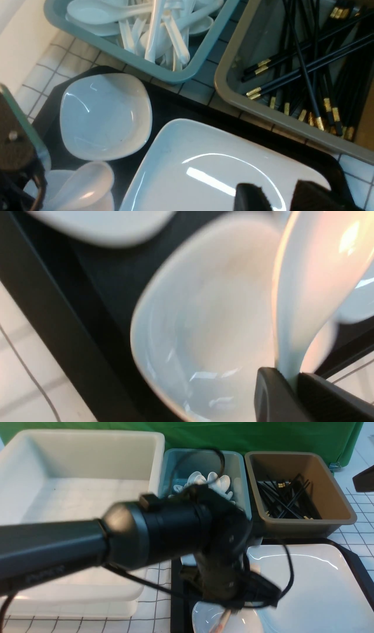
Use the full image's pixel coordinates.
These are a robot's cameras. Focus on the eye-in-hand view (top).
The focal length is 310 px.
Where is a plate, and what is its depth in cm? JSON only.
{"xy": [209, 187], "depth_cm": 40.9}
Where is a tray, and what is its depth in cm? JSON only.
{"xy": [168, 102], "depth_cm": 45.1}
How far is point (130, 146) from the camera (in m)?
0.42
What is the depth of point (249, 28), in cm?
39.3
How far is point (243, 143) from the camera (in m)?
0.41
